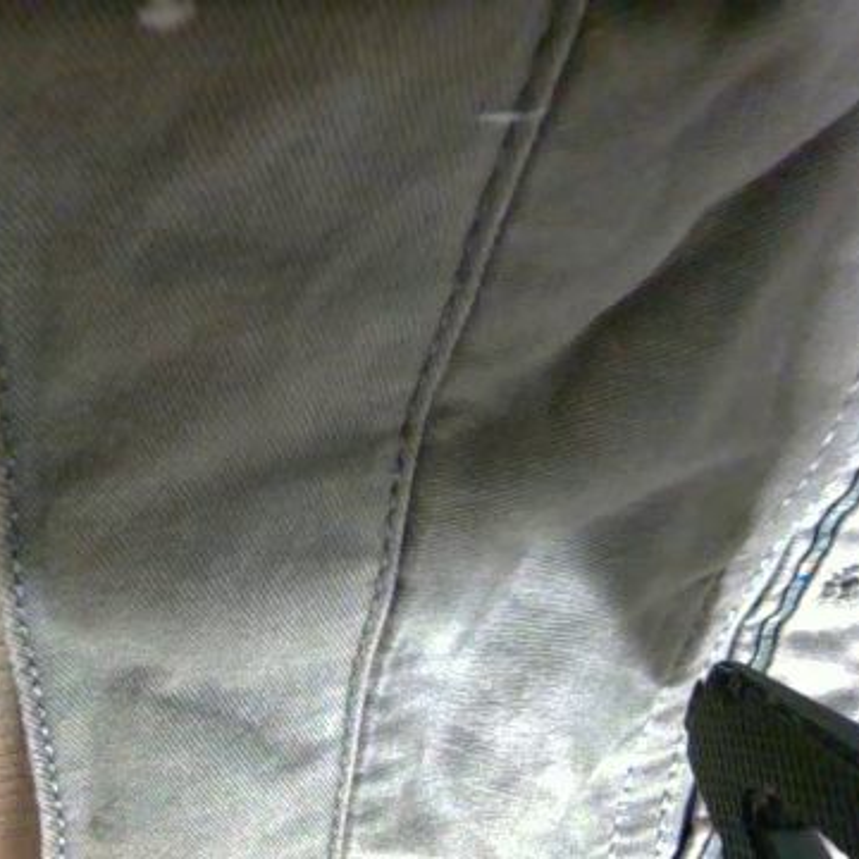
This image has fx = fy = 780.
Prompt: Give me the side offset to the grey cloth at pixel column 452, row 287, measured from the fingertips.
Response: For the grey cloth at pixel column 452, row 287: 1.4 cm to the right.

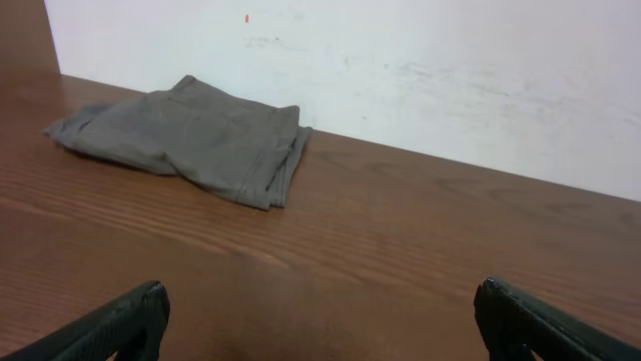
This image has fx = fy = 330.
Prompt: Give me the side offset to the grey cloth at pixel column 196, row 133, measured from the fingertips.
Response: For the grey cloth at pixel column 196, row 133: 16.7 cm to the left.

